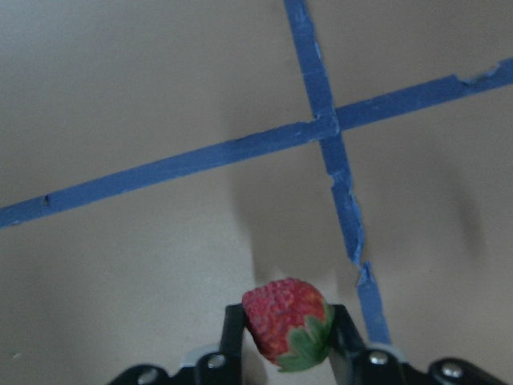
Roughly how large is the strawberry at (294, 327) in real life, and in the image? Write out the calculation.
Actual span ≈ 3.3 cm
Edges: (275, 281), (310, 367)
Span in pixels = √((310 - 275)² + (367 - 281)²) = 93 px
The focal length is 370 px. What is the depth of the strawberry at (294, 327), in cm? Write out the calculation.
Distance = focal length × actual span / span in pixels = 370 × 3.3 / 93 = 13.1 cm
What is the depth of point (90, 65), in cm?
16.5
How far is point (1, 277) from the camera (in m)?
0.192
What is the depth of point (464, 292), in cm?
16.4
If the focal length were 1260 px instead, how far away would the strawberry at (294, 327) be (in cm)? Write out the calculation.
Distance = focal length × actual span / span in pixels = 1260 × 3.3 / 93 = 44.7 cm
